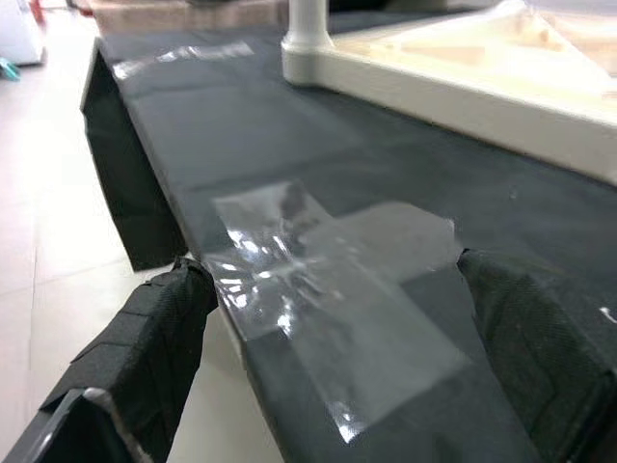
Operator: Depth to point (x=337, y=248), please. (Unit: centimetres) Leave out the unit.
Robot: 19.1
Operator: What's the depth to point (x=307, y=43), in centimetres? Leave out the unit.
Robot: 40.7
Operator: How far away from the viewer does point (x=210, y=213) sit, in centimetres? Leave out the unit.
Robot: 21.7
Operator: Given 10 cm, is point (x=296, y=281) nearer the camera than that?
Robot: no
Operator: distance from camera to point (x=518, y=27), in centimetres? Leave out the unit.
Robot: 52.2
